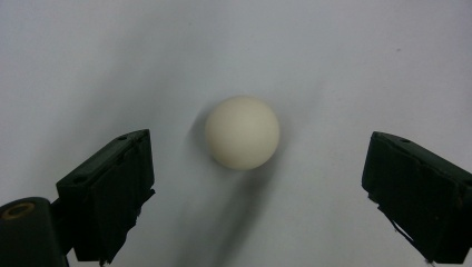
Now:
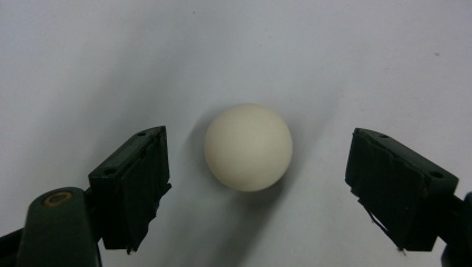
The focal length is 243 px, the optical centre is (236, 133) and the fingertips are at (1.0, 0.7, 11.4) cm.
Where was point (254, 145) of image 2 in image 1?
[246, 136]
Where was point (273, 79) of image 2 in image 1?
[262, 76]
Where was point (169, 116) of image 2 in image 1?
[171, 111]
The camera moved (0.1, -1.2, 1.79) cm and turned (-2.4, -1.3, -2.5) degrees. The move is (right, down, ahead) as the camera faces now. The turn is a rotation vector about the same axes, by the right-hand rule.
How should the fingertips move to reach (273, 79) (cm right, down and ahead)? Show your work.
In image 1: (262, 76)
Lens distortion: small
Corrected for the turn = (262, 76) rotated by (2.4, 1.3, 2.5) degrees = (271, 66)
Parallax in y = 66 - 79 = -13 px
Pixels from centre = 66 - 133 = -67 px
Depth = (focal length × move down - pixels from centre × move ahead) / parallax = (243 × (-1.2) - (-67) × 1.79) / (-13) = (-291.6 - (-119.93)) / (-13) = -171.67 / (-13) = 13.2 cm
Right of the camera = (x - centre x) × depth / focal length = (273 - 236) × 13.2 / 243 = 2.0 cm
Down from the camera = (y - centre y) × depth / focal length = (79 - 133) × 13.2 / 243 = -2.9 cm
From the fingertips = (right, down, depth) - fingertips = (2.0, -2.9, 13.2) - (1.0, 0.7, 11.4) = (1.0, -3.6, 1.8) cm
Would the fingertips close on that exact spot? no
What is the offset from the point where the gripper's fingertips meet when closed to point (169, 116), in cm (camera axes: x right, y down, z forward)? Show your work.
In image 1: (171, 111)
Lens distortion: small
Corrected for the turn = (171, 111) rotated by (2.4, 1.3, 2.5) degrees = (178, 98)
Parallax in y = 98 - 116 = -18 px
Pixels from centre = 98 - 133 = -35 px
Depth = (focal length × move down - pixels from centre × move ahead) / parallax = (243 × (-1.2) - (-35) × 1.79) / (-18) = (-291.6 - (-62.65)) / (-18) = -228.95 / (-18) = 12.7 cm
Right of the camera = (x - centre x) × depth / focal length = (169 - 236) × 12.7 / 243 = -3.5 cm
Down from the camera = (y - centre y) × depth / focal length = (116 - 133) × 12.7 / 243 = -0.9 cm
From the fingertips = (right, down, depth) - fingertips = (-3.5, -0.9, 12.7) - (1.0, 0.7, 11.4) = (-4.5, -1.6, 1.3) cm
Would the fingertips close on that exact spot? no
